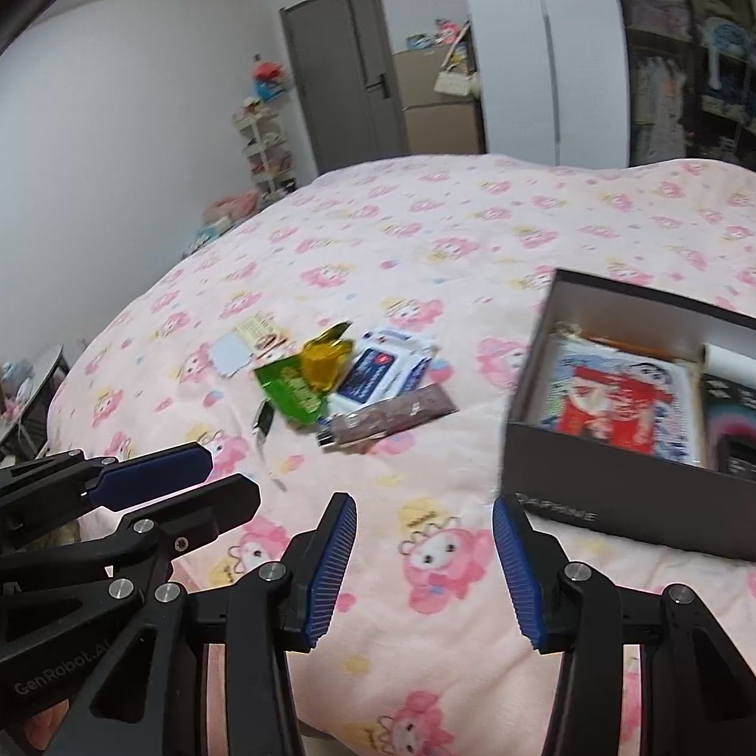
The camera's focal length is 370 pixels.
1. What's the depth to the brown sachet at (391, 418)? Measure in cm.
36.9 centimeters
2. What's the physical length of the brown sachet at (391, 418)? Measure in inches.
5.7 inches
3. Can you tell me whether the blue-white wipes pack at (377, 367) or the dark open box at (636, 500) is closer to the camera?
the dark open box
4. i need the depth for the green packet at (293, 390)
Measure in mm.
419 millimeters
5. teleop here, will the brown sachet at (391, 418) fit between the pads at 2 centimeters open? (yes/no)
no
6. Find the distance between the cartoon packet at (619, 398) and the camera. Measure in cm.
31.3 centimeters
